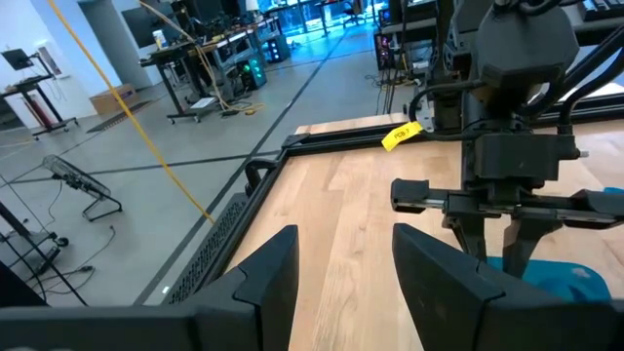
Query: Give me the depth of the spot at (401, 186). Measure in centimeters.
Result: 27.2
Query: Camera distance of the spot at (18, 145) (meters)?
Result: 5.215
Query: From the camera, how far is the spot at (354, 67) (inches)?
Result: 177.2
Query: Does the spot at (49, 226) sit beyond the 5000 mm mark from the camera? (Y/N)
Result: N.
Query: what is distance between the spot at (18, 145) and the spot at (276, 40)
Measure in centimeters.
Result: 468.0
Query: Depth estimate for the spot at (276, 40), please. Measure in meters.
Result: 5.509
